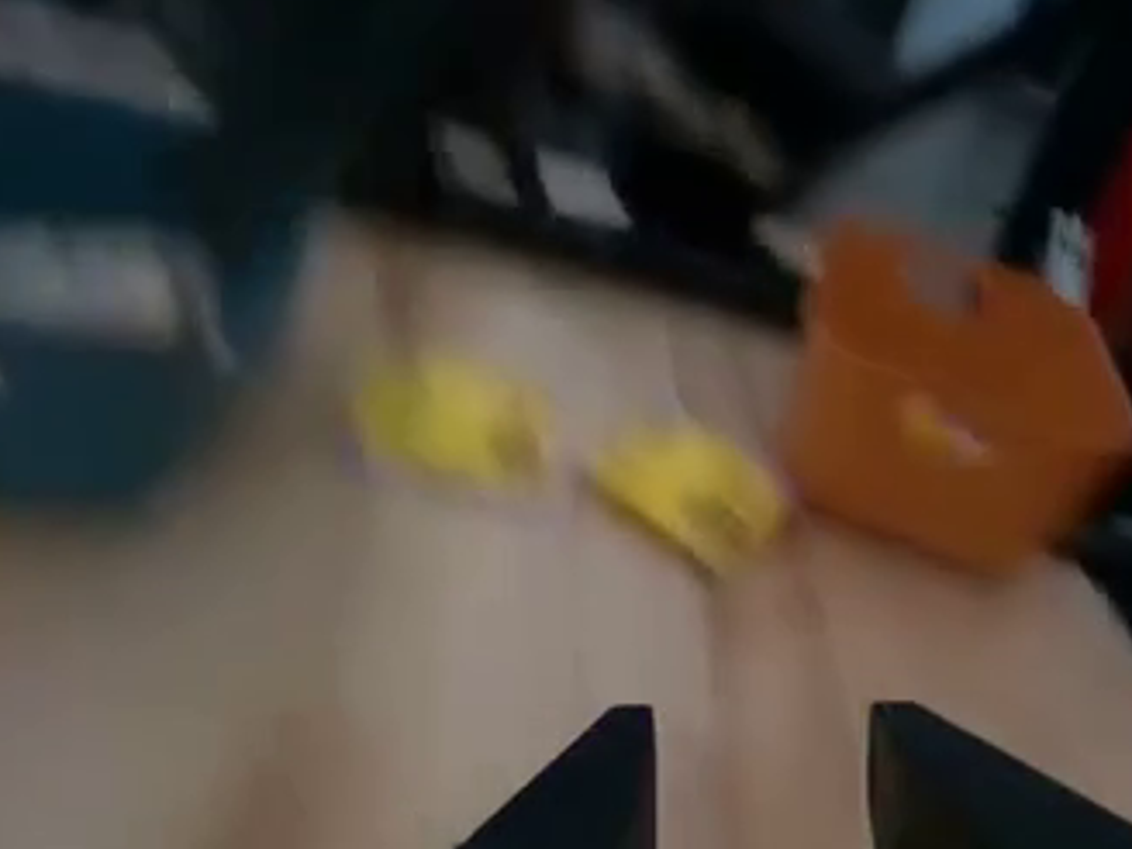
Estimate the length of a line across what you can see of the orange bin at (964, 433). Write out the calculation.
True size ~ 13.6 cm
Edge pixels: (803, 360), (1129, 462)
Size in the image = sqrt((1129 - 803)**2 + (462 - 360)**2) = 342 px
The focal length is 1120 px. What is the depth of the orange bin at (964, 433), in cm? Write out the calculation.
Depth = focal length * true size / size in the image = 1120 * 13.6 / 342 = 44.5 cm
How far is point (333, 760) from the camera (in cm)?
30.5
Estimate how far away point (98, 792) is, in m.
0.275
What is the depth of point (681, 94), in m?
0.232
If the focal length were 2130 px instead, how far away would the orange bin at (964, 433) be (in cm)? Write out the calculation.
Depth = focal length * true size / size in the image = 2130 * 13.6 / 342 = 84.7 cm
